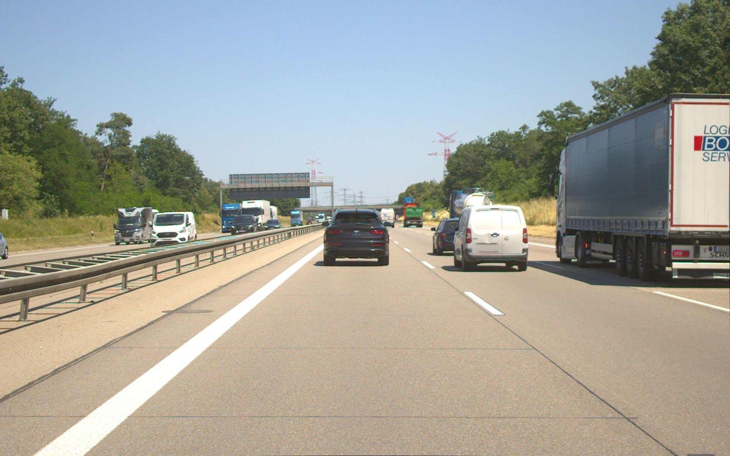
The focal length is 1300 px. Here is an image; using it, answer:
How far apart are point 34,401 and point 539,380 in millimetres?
4611

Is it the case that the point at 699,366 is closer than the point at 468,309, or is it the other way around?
the point at 699,366

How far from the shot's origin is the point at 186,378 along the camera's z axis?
480 inches

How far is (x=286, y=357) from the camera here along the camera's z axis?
14.1 meters

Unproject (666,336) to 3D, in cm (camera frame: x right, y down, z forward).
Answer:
(390, 144, 1672)

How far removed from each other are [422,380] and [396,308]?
9135 millimetres

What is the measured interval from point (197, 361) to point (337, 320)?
5492mm

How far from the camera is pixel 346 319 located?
62.1 feet

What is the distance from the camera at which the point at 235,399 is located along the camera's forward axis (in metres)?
10.8

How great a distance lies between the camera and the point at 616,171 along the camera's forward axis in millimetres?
34234

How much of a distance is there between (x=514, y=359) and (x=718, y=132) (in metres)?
13.7

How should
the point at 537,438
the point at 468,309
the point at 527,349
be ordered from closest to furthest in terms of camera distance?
1. the point at 537,438
2. the point at 527,349
3. the point at 468,309

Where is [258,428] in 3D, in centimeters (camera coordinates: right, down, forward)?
(-75, 146, 935)

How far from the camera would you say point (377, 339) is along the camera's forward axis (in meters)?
16.1

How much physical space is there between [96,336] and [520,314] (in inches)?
271

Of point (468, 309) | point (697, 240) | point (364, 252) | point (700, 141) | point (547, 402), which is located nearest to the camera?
point (547, 402)

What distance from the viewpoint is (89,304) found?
2232 cm

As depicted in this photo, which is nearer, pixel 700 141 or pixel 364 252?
pixel 700 141

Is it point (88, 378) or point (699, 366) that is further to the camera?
point (699, 366)

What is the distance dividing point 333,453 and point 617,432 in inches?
86.6

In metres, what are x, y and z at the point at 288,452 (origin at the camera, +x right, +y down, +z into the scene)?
(-0.48, 1.47, 8.40)

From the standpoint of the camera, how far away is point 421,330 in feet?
57.4

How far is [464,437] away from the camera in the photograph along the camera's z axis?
902 cm
